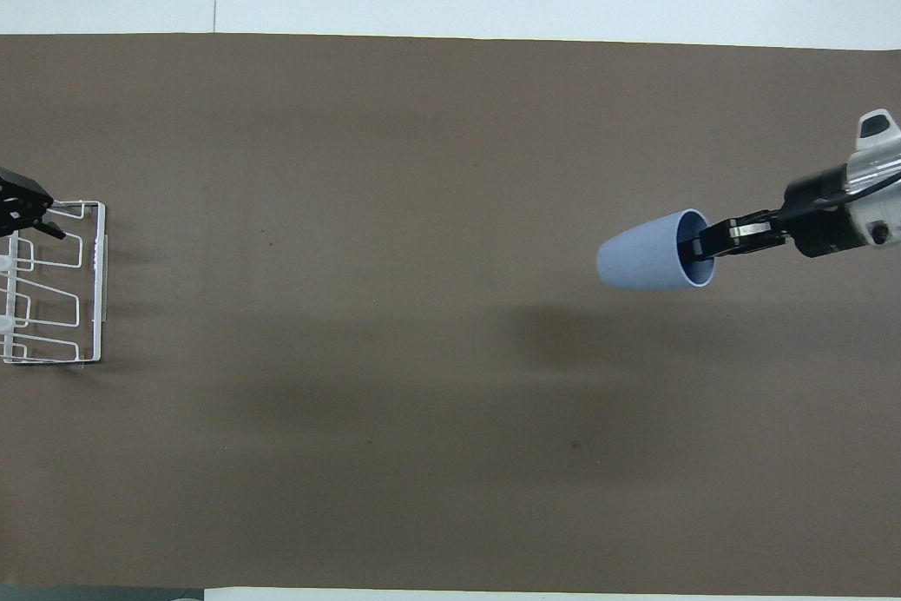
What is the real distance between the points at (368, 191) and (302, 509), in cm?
46.3
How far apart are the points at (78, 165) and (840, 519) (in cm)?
121.2
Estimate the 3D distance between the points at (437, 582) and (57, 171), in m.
0.813
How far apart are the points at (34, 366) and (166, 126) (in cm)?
39.3
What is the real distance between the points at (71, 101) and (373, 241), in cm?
49.9
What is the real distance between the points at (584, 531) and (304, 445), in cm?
41.1
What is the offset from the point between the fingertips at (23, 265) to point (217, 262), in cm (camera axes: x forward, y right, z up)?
28.6, 6.3, 2.7
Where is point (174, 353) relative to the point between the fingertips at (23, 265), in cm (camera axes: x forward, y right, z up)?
27.8, 0.5, -10.4
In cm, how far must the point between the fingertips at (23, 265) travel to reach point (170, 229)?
30.0
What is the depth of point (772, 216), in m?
0.537
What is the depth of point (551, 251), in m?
0.861
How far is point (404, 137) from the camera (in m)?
0.878
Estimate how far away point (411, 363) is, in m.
0.843
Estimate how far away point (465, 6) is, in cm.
89.0
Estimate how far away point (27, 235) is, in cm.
85.3
